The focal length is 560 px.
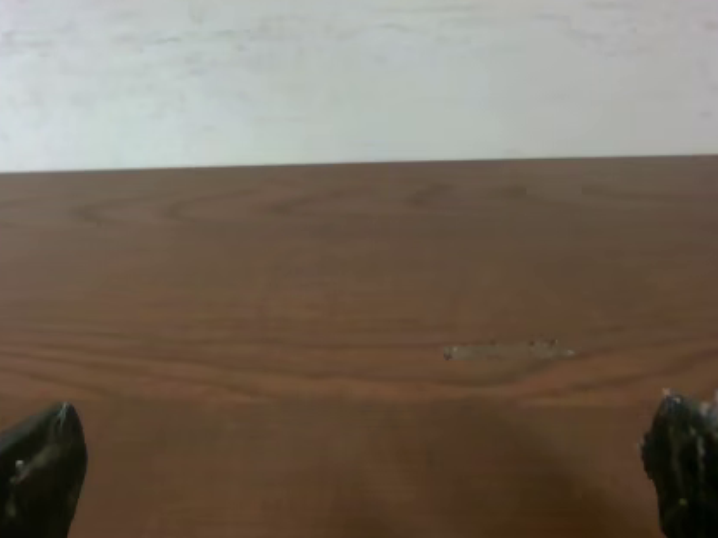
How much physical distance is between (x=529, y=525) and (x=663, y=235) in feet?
0.982

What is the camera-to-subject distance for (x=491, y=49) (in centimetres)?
53.3

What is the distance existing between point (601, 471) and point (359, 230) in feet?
0.909

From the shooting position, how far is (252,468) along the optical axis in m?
0.293

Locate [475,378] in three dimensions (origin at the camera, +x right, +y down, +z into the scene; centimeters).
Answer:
(7.0, 6.5, 33.8)

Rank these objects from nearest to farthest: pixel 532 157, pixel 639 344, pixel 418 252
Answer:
pixel 639 344
pixel 418 252
pixel 532 157

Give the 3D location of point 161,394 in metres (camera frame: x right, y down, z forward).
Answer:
(-0.120, 0.076, 0.340)

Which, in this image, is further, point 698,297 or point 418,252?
point 418,252

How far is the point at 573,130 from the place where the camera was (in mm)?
571

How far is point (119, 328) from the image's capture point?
395 mm

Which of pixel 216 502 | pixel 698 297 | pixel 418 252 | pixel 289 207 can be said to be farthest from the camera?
pixel 289 207

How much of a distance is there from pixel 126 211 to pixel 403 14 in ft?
1.068

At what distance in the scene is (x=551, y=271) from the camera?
42.4 cm

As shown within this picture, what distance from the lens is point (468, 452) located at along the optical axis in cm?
29.3

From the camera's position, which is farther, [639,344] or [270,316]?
[270,316]

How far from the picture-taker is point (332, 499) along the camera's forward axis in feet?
0.904

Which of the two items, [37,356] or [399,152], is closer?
[37,356]

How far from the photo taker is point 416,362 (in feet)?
1.148

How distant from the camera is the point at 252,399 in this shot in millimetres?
332

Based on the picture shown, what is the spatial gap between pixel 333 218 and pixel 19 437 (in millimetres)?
437

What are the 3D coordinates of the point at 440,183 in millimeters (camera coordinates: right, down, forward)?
(81, -85, 557)

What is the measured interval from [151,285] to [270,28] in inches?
10.84

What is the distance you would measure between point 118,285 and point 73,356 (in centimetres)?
8.0
